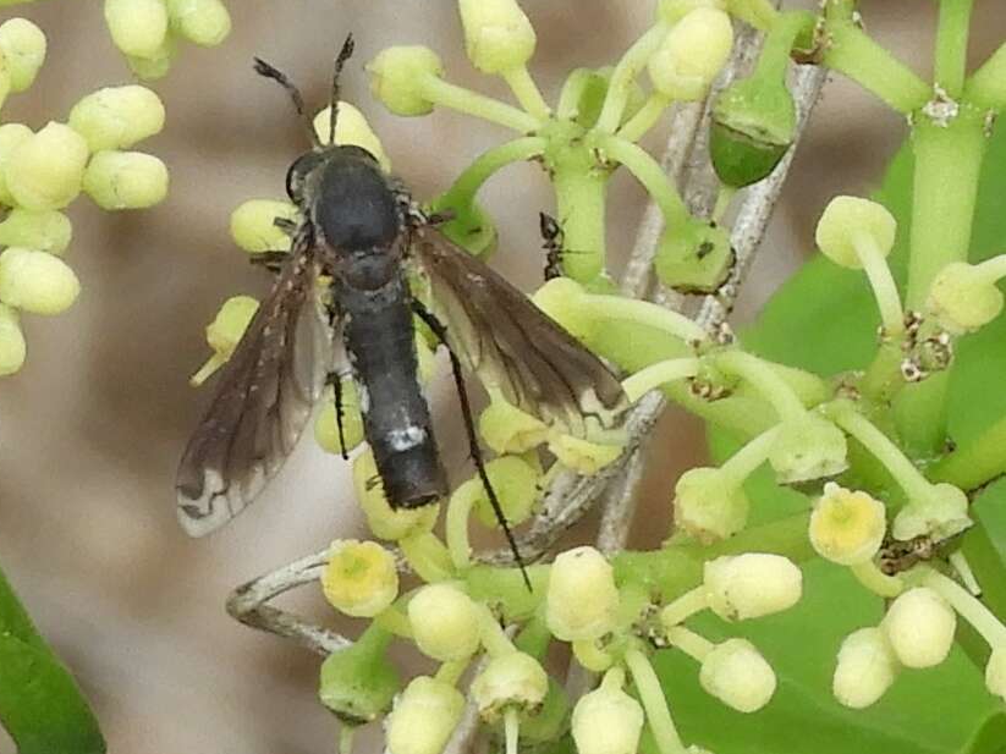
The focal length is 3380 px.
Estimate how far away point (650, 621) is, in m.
0.13
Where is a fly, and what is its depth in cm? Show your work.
Location: (375, 341)
Edge pixels: (181, 462), (520, 291)
Apparent span = sqrt((520 - 181)**2 + (462 - 291)**2) = 380 px
True span ~ 1.5 cm
Distance from the camera = focal length * true span / apparent span = 3380 * 1.5 / 380 = 13.3 cm
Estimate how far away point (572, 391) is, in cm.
12.9
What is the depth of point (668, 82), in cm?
12.8
